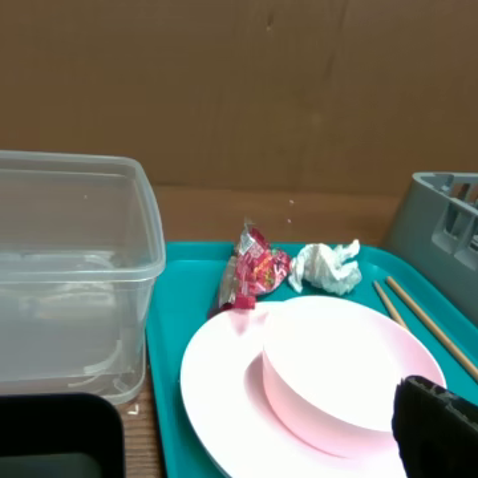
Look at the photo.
Question: From fingertips to the white tissue at x=319, y=266, what's the distance in inches? Reply in plain English.
Answer: About 13.4 in from the white tissue at x=319, y=266.

Question: Tool tip moves 20 in along its heading. Still short of the red wrapper at x=258, y=266 afterwards? Reply YES or NO.
Answer: NO

Question: Would you say the red wrapper at x=258, y=266 is left or right of the gripper? Reply in plain English.
Answer: Right, that's it.

